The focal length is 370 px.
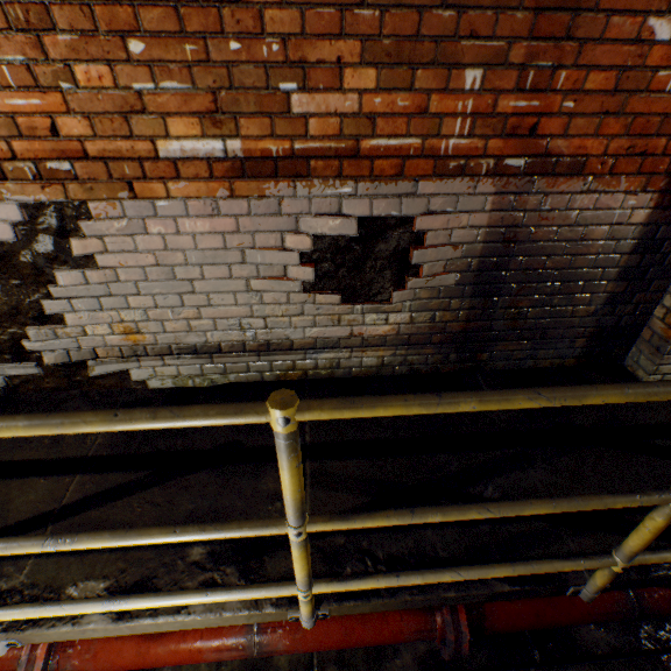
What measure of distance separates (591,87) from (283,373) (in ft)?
7.53

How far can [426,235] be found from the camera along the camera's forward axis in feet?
6.72

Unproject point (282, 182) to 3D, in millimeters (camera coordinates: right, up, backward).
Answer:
(-264, 767, -1859)

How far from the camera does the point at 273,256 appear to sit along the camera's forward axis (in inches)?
81.9

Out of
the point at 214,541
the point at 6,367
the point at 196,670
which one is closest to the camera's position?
the point at 214,541

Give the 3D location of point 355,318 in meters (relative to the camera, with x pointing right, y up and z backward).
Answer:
(0.13, 0.11, -2.40)

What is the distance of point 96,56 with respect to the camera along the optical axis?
150 centimetres

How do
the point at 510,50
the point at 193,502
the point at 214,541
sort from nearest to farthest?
1. the point at 510,50
2. the point at 214,541
3. the point at 193,502

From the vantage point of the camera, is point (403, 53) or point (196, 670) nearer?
point (403, 53)

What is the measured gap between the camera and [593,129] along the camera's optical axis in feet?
5.85

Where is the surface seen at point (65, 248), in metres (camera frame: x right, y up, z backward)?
(-1.43, 0.46, -2.00)

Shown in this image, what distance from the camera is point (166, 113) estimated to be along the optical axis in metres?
1.64

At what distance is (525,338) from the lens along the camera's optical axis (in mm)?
2598

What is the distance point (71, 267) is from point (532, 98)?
2488mm

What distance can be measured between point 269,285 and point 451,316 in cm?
119

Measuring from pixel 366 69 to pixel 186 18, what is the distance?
28.4 inches

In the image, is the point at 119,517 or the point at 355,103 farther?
the point at 119,517

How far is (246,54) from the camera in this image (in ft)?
4.97

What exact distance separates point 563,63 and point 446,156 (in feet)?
1.92

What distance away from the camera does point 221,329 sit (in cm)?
239

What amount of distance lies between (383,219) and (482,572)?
1.67 metres

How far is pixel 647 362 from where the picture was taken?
259 centimetres
